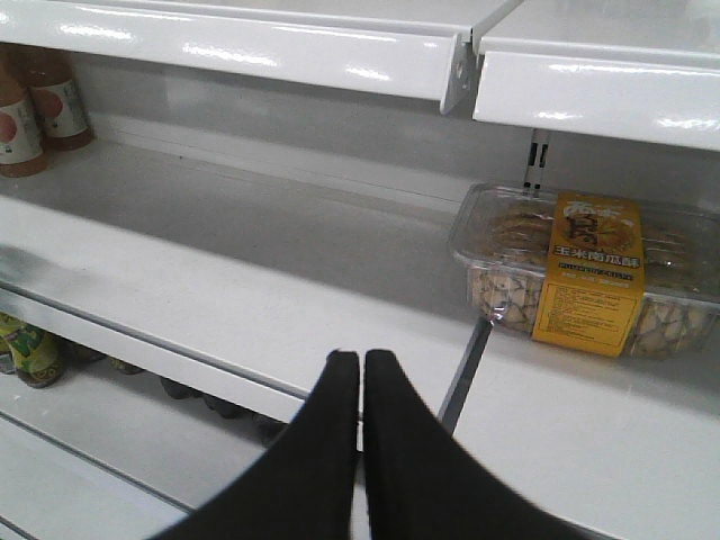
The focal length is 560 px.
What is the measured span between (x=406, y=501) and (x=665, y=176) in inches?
23.80

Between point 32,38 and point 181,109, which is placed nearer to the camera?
point 32,38

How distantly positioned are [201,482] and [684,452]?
559 mm

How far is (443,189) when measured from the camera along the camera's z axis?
0.698m

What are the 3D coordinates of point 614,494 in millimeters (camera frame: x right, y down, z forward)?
(171, 165, 382)

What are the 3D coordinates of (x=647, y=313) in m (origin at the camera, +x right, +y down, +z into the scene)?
(0.223, 0.048, 0.440)

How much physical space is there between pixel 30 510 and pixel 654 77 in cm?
82.8

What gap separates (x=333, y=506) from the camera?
64 mm

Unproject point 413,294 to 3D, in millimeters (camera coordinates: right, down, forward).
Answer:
(54, 43, 575)

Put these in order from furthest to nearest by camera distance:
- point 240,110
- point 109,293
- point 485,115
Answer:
point 240,110
point 109,293
point 485,115

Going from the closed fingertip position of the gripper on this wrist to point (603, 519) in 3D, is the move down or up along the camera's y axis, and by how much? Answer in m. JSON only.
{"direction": "down", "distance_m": 0.144}

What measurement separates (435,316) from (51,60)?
703 mm

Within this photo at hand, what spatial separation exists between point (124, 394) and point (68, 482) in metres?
0.142

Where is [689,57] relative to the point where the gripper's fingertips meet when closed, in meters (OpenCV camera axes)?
(0.121, -0.102, 0.088)

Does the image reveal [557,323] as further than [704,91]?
Yes

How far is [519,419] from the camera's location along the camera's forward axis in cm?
43.7

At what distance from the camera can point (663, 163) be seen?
1.875 feet

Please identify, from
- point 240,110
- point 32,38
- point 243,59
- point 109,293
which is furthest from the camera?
point 240,110

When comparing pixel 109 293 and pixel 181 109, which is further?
pixel 181 109

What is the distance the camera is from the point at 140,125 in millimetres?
874

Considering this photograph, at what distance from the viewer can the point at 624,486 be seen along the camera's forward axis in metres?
0.386

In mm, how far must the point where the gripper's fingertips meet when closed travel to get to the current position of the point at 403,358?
385

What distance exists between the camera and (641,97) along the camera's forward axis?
0.701ft

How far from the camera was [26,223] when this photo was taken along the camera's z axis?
2.364 ft

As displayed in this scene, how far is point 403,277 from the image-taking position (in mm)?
601

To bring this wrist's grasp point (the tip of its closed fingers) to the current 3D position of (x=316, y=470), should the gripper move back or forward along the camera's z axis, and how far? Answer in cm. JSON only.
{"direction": "back", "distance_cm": 4.8}

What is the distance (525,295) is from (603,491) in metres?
0.159
